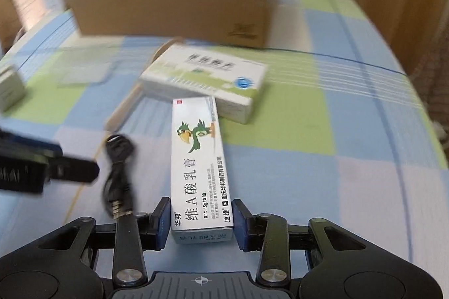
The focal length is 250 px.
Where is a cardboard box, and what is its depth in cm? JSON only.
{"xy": [200, 202], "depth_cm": 13.7}
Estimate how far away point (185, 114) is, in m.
0.184
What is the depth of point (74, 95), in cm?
28.3
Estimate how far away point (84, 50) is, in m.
0.355
